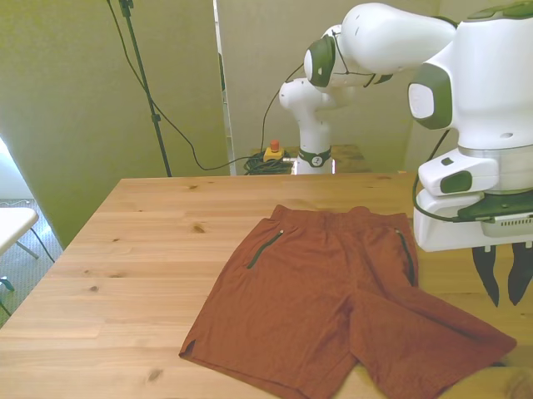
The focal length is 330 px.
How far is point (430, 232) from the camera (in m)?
0.399
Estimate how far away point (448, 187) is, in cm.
36.2
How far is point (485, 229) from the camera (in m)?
0.384
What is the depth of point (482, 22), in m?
0.312
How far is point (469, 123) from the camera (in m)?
0.355
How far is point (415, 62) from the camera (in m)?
0.566
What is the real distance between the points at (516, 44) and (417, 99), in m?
0.130
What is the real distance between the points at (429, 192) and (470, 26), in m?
0.175
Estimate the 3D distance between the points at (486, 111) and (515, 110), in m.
0.023
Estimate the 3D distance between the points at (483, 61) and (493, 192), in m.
0.141
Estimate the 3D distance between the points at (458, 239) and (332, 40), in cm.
50.9
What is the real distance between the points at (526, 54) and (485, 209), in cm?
16.4
